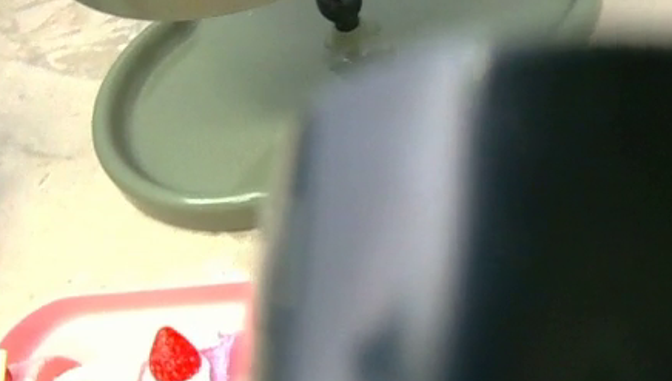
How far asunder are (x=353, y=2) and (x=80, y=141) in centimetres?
16.6

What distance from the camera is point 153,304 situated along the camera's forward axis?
31.9 cm

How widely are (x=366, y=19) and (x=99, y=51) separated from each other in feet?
0.546

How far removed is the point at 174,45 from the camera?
1.359ft

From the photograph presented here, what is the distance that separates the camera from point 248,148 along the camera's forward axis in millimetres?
352

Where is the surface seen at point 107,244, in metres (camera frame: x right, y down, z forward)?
(-0.108, 0.028, 0.351)

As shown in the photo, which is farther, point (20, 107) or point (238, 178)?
point (20, 107)

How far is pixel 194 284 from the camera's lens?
313 millimetres

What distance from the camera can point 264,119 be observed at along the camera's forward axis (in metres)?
0.361

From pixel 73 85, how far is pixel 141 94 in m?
0.056

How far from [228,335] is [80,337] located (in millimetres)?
72

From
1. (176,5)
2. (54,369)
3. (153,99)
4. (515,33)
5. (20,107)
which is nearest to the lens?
(176,5)

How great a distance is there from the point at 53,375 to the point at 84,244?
0.068 m

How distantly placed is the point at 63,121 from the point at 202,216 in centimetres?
12.9

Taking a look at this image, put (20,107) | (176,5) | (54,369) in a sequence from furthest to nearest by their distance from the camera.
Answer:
(20,107), (54,369), (176,5)

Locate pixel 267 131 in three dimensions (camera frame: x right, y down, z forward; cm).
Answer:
(-3.2, -2.8, 35.5)

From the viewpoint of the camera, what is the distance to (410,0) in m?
0.383

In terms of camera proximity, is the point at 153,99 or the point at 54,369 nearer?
the point at 54,369

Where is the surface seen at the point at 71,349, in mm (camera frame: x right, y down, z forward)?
(-115, 72, 320)

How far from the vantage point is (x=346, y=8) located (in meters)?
0.368

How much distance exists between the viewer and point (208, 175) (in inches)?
13.74

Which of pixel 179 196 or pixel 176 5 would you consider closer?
pixel 176 5

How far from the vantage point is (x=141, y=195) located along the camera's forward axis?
0.349m
